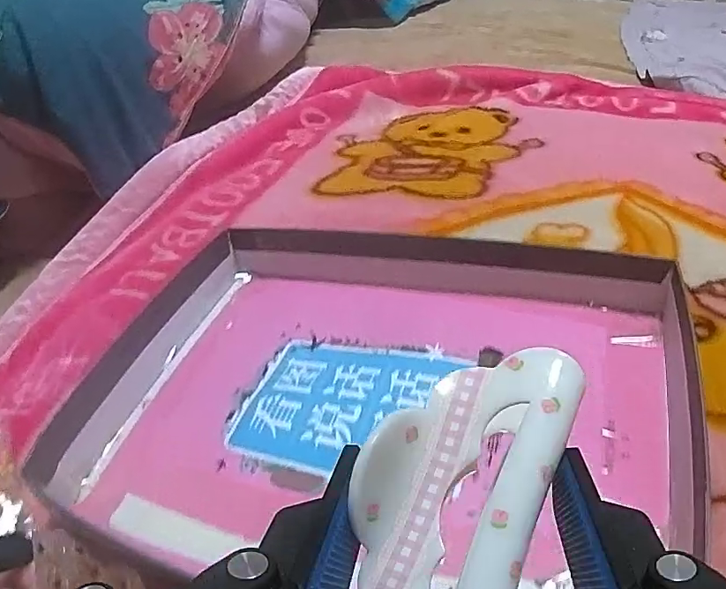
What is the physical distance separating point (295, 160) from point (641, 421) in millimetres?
426

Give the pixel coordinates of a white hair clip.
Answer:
[467, 509]

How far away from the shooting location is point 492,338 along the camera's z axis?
0.978 ft

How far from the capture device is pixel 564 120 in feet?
1.767

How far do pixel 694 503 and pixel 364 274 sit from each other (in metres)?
0.246

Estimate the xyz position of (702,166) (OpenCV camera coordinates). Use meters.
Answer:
(0.314, -0.128, 0.428)

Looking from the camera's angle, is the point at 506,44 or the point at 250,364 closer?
the point at 250,364

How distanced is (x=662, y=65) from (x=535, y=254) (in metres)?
0.571

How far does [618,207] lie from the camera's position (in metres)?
0.391

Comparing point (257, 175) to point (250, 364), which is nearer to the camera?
point (250, 364)

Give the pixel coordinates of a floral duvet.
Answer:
[26, 50]

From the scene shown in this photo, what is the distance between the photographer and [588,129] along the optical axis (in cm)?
51.4

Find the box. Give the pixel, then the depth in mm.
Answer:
[687, 368], 217 mm

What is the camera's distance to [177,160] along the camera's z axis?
0.547m

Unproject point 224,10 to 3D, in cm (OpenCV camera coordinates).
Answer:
(-18.1, -34.3, 58.1)

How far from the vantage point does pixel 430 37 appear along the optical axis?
3.250 ft

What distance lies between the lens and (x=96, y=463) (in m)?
0.273

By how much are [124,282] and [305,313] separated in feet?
0.620

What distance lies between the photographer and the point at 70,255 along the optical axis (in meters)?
0.462
